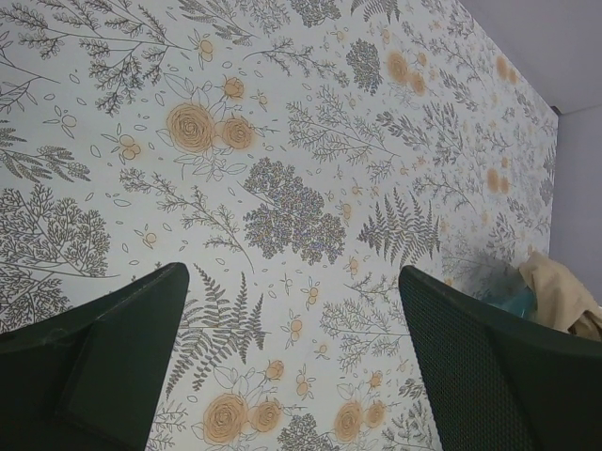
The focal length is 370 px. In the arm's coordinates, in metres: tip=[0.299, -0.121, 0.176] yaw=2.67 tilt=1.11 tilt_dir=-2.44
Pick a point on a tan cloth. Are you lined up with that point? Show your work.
Tan cloth: pixel (567, 309)
Going straight down, the gripper lands at: (159, 268)
Offset right in the picture ≈ 0.424 m
Offset up in the picture ≈ -0.046 m
Picture right, in the arm's axes = (cos(yaw), sin(yaw)) = (cos(2.67), sin(2.67)) = (-0.891, 0.454)
Picture up, in the arm's axes = (-sin(yaw), cos(yaw)) = (-0.454, -0.891)
Move = offset right · picture right + offset up · picture up = 0.424 · (-0.891, 0.454) + (-0.046) · (-0.454, -0.891) = (-0.357, 0.233) m
Goal = tip + move = (0.299, -0.121) + (-0.357, 0.233) = (-0.058, 0.112) m
Distance to move = √((-0.357)² + 0.233²) = 0.426 m
Lined up (within 0.02 m)? 0.426 ≥ 0.02, so no
